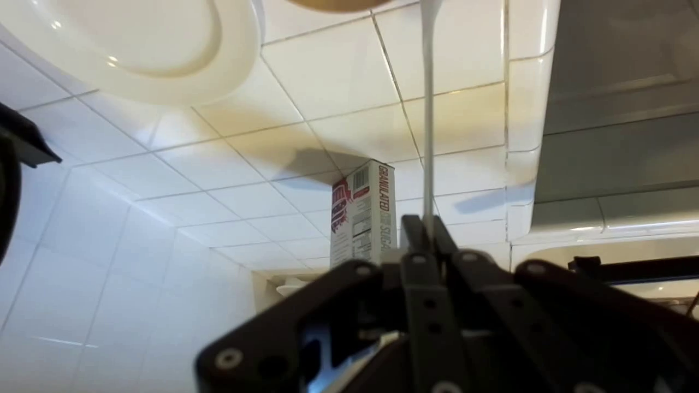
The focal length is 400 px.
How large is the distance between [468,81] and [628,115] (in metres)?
0.559

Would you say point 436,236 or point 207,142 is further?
point 207,142

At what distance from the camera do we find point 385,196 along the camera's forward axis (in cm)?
50.9

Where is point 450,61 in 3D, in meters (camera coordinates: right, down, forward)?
(0.093, -0.127, 0.374)

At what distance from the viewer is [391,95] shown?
416mm

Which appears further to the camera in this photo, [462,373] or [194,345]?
[194,345]

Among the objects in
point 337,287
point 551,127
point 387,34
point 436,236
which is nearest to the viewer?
point 337,287

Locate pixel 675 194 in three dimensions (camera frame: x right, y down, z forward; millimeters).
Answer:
(550, -6, 680)

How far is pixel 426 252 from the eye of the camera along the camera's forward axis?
0.132 m

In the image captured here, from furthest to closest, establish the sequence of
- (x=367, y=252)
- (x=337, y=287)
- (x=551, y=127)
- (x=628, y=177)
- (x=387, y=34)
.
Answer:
(x=551, y=127)
(x=628, y=177)
(x=367, y=252)
(x=387, y=34)
(x=337, y=287)

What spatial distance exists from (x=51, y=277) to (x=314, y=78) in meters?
0.442

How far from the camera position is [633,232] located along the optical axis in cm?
70.3

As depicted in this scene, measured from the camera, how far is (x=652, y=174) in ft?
2.329

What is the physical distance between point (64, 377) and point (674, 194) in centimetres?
96.7

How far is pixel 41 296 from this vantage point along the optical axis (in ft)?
1.685

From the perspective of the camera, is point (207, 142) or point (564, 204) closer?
point (207, 142)

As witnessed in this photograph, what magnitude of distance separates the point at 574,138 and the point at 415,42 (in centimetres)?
57.6

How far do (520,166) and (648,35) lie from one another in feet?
1.759

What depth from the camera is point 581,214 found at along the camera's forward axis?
713mm

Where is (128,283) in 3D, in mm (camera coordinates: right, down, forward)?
(-357, 138, 642)

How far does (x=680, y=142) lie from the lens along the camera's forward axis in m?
0.724

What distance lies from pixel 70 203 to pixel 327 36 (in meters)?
0.459

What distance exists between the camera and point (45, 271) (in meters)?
0.523
